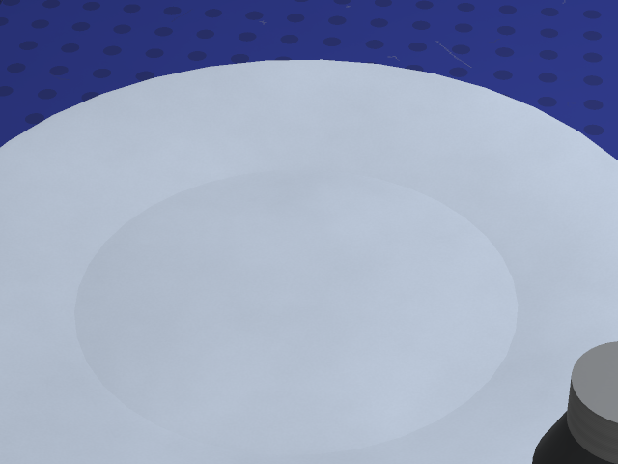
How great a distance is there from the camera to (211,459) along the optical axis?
0.481 m

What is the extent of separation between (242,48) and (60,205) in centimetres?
14.6

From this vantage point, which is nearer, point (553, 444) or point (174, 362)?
point (553, 444)

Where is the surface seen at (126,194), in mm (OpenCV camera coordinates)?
(-70, -14, 592)

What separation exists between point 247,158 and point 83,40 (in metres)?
0.129

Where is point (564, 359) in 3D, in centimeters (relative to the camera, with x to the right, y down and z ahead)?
(8.4, 4.2, 51.1)

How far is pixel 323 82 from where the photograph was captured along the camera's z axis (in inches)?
25.01

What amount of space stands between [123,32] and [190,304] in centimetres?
20.1

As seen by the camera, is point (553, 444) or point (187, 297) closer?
point (553, 444)

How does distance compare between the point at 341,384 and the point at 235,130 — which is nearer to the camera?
the point at 341,384

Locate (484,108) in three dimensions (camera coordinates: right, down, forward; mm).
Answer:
(70, -49, 617)

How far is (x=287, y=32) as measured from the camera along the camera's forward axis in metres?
0.702

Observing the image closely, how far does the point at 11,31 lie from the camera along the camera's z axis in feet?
2.313

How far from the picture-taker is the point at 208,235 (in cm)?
57.6

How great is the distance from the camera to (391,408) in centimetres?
50.2

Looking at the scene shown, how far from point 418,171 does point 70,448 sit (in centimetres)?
19.3

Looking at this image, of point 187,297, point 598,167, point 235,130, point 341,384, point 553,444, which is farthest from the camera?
point 235,130

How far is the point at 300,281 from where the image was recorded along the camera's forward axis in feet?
1.816

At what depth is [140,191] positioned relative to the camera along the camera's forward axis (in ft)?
1.949

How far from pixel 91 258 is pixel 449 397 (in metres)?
0.145

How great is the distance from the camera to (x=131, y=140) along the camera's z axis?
61.0cm

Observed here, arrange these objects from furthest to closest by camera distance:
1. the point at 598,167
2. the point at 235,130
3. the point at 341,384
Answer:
the point at 235,130 > the point at 598,167 > the point at 341,384

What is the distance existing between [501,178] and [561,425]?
8.60 inches
